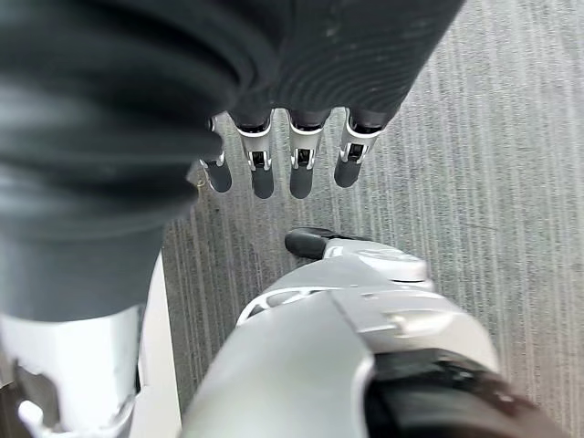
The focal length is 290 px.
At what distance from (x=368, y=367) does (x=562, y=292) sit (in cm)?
62.9

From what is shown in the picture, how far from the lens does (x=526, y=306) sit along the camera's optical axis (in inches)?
21.32

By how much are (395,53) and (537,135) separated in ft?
2.156

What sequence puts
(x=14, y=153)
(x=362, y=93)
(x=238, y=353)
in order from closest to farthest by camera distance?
(x=14, y=153)
(x=362, y=93)
(x=238, y=353)

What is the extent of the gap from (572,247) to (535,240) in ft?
0.212

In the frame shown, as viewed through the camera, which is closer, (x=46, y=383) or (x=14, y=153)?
(x=14, y=153)

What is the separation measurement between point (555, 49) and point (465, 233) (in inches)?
14.18

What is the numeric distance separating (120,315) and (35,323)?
1.9 cm

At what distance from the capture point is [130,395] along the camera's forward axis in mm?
101

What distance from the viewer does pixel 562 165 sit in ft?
1.683

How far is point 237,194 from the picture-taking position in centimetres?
63.5

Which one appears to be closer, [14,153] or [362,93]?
[14,153]

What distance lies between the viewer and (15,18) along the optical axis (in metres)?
0.036

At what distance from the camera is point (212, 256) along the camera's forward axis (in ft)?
2.155

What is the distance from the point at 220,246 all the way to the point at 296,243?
180 millimetres

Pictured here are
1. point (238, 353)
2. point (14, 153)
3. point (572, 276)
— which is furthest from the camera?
point (572, 276)

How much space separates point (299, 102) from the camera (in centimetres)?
6.9

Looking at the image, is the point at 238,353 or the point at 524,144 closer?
the point at 238,353

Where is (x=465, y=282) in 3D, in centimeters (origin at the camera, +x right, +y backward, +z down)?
(36.3, -55.9, 9.6)

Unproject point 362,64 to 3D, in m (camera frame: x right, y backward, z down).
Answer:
(0.017, -0.058, -0.034)

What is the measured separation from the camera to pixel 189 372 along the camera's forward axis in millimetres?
686

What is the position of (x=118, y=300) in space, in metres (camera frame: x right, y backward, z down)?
(-0.043, -0.077, 0.018)

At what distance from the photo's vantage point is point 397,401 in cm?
12.1
